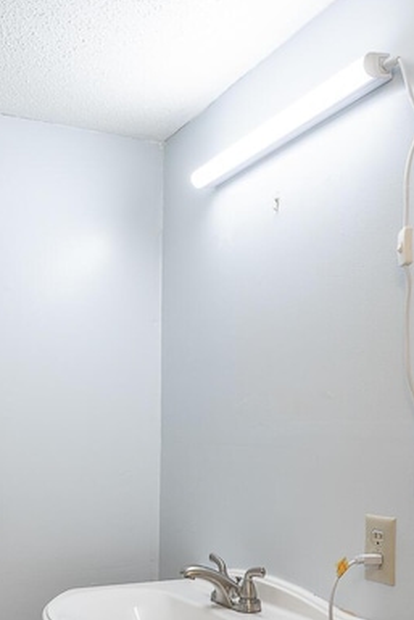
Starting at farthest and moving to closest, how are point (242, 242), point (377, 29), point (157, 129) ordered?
point (157, 129)
point (242, 242)
point (377, 29)

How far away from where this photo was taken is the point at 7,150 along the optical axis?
7.09 feet

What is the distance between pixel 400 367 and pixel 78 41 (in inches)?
41.6

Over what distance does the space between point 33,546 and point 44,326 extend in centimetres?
63

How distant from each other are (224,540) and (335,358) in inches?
24.0

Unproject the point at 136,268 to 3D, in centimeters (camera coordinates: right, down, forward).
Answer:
(-22, -11, 230)

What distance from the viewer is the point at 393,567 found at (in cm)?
133

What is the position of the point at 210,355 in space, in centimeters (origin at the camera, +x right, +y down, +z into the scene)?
(1, 13, 201)

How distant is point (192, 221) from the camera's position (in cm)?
217

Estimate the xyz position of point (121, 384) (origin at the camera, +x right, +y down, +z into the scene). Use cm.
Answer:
(-26, 23, 221)

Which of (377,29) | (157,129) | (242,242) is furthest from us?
(157,129)

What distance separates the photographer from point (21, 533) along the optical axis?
6.52ft

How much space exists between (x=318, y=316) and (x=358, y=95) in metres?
0.42

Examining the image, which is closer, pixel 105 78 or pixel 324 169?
pixel 324 169

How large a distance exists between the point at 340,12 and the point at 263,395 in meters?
0.81

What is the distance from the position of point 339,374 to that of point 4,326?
99cm

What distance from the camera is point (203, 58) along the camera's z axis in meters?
1.91

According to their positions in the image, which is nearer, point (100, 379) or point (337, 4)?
point (337, 4)

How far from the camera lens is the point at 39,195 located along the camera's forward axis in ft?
7.17

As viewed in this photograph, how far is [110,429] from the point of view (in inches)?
85.6

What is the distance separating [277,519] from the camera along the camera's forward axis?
1.66 m

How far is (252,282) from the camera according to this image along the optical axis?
1856mm

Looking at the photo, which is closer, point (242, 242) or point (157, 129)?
point (242, 242)
